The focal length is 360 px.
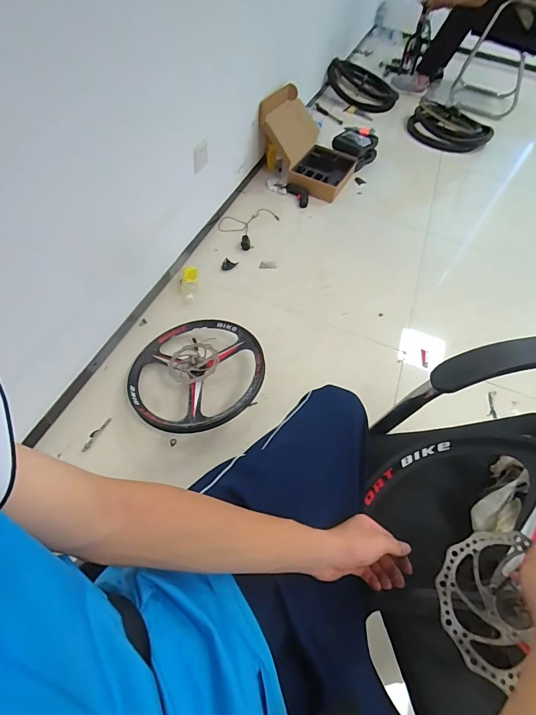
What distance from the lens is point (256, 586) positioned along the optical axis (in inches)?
15.60

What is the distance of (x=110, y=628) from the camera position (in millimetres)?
271

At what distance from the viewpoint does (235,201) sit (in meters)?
1.76

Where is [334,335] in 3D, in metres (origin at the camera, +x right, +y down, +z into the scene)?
(0.246, -0.081, 1.344)

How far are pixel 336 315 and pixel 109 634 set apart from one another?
126.0 centimetres

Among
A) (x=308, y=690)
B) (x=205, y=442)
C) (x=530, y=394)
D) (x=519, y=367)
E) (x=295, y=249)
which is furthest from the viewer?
(x=295, y=249)

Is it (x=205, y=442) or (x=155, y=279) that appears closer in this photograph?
(x=205, y=442)

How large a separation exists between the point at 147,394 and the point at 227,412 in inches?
12.29

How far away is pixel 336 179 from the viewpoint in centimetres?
195.6

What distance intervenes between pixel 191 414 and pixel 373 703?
2.430 ft

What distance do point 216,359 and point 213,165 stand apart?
813mm

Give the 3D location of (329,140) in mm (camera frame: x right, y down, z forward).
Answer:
(393, -1393, 2330)

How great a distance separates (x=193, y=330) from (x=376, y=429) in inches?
30.79

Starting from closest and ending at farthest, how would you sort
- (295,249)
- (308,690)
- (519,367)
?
(308,690) → (519,367) → (295,249)

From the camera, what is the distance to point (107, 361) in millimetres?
1185

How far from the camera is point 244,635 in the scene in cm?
35.3

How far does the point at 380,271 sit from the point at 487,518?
1.22m

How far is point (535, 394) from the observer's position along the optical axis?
1182 millimetres

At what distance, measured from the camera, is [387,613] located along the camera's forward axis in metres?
0.48

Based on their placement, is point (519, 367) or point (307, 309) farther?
point (307, 309)

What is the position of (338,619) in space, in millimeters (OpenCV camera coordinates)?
(85, 312, 433)

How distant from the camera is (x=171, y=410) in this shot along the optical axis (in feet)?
3.79

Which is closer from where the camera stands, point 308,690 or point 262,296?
point 308,690
